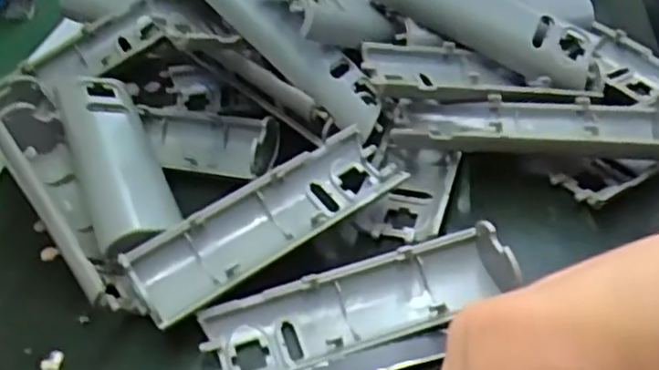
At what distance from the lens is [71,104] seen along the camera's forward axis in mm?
299

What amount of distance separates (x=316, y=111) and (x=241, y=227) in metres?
0.057

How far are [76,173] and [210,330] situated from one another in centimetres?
9.7

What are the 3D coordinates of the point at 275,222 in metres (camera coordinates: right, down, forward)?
(-0.021, 0.014, 0.265)

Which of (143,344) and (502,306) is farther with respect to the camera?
(143,344)

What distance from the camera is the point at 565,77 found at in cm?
30.8

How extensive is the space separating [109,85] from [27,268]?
0.296 feet

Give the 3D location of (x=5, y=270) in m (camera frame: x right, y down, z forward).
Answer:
(-0.128, 0.034, 0.275)

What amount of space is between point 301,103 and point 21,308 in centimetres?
13.3

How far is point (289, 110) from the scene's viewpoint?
0.296 meters

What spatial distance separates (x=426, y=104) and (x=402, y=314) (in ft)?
0.321

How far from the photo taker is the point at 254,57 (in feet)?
0.956

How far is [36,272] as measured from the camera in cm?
27.1

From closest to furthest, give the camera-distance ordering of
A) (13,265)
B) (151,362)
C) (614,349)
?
1. (614,349)
2. (151,362)
3. (13,265)

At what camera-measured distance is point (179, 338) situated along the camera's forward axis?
0.238 m

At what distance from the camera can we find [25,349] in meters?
0.245

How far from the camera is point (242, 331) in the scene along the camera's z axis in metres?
0.238

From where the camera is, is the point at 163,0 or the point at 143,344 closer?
the point at 143,344

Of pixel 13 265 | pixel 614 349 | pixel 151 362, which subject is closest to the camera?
pixel 614 349

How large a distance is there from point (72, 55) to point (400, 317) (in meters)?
0.218

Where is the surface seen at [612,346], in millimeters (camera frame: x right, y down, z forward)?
(56, 32, 139)

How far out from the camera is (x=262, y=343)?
237mm

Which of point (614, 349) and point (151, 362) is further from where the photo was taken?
point (151, 362)
